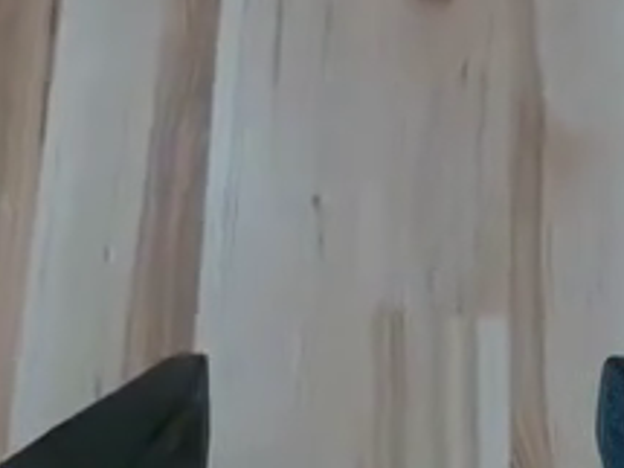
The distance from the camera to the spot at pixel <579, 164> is 28.5 cm.
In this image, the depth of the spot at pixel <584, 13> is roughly 29.8 cm.
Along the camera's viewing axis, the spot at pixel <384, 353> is 26.1 cm out.
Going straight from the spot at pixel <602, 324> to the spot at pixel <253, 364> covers 10.4 cm.
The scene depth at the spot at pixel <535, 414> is 26.5 cm.
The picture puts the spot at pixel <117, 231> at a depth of 25.5 cm.
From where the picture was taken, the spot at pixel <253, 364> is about 25.4 cm away.
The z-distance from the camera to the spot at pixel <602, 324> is 27.5 cm.
